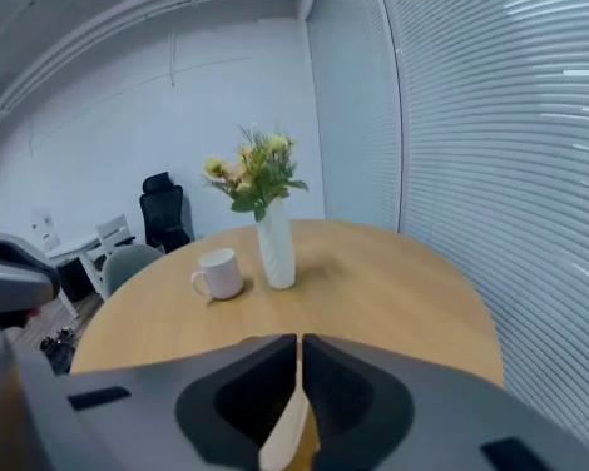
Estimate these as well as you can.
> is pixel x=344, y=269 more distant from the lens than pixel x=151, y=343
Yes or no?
Yes.
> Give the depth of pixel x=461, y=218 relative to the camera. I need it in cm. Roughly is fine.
About 48 centimetres.
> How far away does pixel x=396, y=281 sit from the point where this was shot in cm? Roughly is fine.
About 42 centimetres.
